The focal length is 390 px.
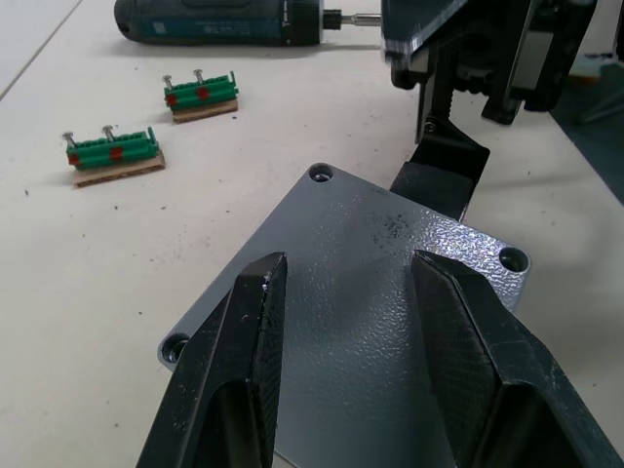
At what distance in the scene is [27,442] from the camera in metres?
0.135

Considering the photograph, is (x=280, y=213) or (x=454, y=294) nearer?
(x=454, y=294)

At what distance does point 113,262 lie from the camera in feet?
0.603

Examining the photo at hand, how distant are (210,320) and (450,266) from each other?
5.3cm

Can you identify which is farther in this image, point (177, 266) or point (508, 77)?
point (177, 266)

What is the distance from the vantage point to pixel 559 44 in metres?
0.119

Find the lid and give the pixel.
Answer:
[370,293]

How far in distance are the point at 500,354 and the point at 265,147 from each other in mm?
200

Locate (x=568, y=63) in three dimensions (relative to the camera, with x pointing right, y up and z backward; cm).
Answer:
(8.3, 5.4, -12.3)

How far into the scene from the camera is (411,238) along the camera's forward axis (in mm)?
112

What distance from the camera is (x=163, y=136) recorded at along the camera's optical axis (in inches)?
9.66

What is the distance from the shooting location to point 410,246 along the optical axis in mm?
111

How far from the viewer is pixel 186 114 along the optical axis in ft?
0.837

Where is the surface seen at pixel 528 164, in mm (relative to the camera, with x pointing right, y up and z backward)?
(131, 41, -230)

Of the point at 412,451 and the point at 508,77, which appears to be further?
the point at 508,77

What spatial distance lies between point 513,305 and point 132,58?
0.334 meters

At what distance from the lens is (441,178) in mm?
149
